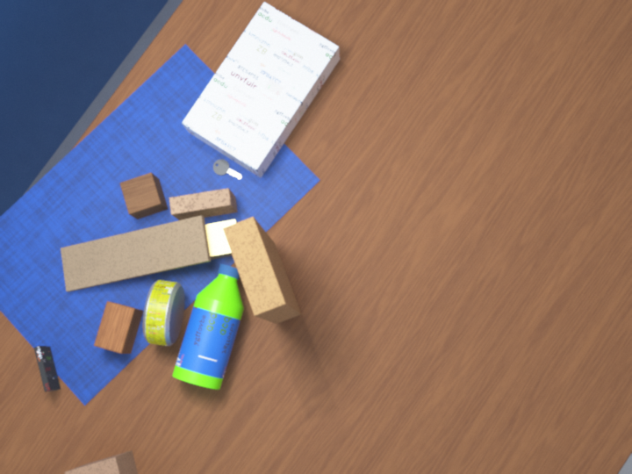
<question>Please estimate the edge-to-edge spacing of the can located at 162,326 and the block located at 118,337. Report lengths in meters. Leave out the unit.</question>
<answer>0.022</answer>
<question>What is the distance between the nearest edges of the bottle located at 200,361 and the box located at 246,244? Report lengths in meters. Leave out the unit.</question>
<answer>0.016</answer>
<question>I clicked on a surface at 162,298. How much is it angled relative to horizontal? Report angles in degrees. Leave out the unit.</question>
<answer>25</answer>
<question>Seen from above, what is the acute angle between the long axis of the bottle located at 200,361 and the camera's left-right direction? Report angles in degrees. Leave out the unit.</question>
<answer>74</answer>
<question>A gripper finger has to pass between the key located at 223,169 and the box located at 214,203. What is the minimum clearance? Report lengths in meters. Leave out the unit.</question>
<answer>0.024</answer>
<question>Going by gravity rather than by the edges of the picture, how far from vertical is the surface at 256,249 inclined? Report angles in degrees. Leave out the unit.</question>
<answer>90</answer>
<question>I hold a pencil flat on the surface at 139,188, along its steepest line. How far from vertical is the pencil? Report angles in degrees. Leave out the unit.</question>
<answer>90</answer>
